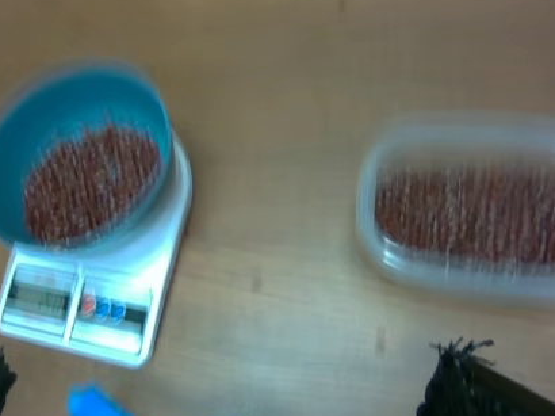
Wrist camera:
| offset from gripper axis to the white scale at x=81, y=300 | Left by 125 mm / down by 162 mm. |
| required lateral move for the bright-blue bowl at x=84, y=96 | Left. |
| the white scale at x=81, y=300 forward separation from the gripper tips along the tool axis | 247 mm. |
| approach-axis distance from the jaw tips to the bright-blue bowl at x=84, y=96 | 333 mm. |
